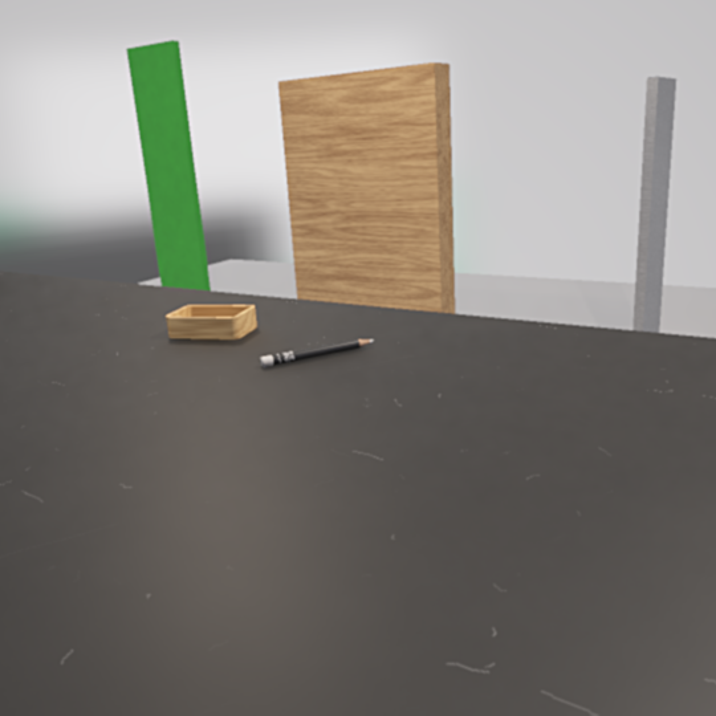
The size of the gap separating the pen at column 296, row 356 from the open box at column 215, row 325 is 0.091 metres.
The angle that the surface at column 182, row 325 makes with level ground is 90 degrees.
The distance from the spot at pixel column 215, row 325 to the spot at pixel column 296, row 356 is 0.116 metres.
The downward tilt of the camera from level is 18 degrees.
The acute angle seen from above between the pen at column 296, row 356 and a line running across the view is 25 degrees.
